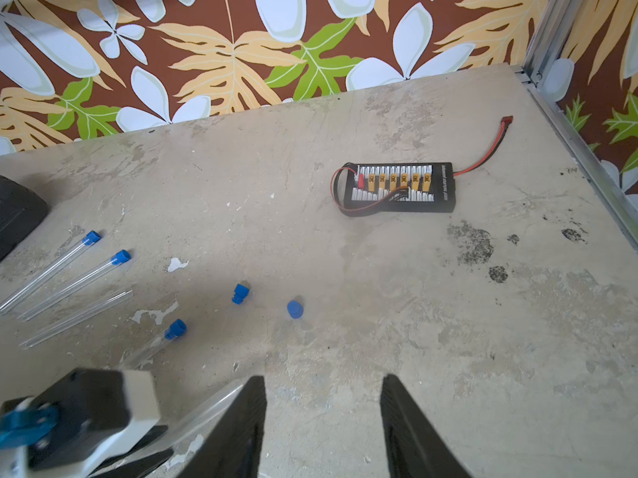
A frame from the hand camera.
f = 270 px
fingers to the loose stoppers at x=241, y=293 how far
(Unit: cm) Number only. 24.6
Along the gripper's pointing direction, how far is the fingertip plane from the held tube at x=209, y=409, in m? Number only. 0.110
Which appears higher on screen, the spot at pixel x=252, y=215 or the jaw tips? the spot at pixel x=252, y=215
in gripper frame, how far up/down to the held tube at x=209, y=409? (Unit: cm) down by 18.3
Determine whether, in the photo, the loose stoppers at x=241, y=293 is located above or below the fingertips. above
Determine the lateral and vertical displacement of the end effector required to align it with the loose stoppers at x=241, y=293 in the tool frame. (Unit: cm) left by 9.7, then down by 11.1
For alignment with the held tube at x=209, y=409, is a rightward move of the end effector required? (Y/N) N
